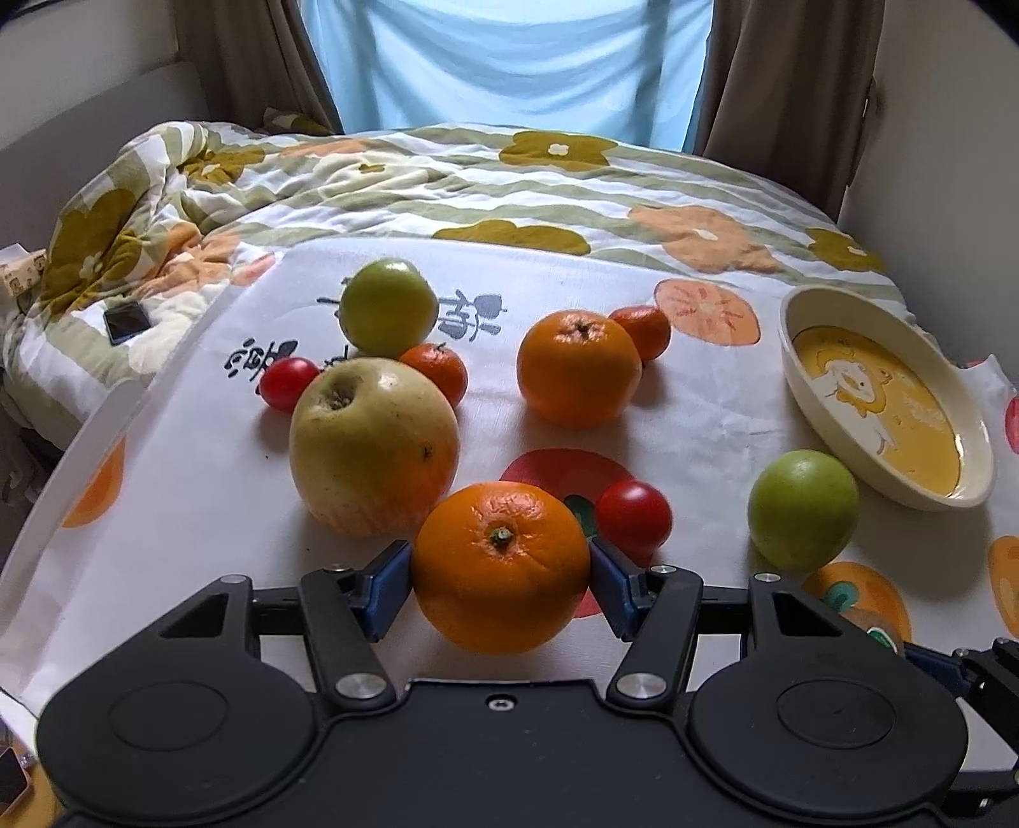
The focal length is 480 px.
Input: If the phone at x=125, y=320 were pushed straight away from the large orange at x=500, y=558, which way would it move from the camera's view, right or left?
Output: left
Input: If the picture were mirrored horizontally, on which side of the phone would the large orange at x=500, y=558 show up, left or right?
Output: left
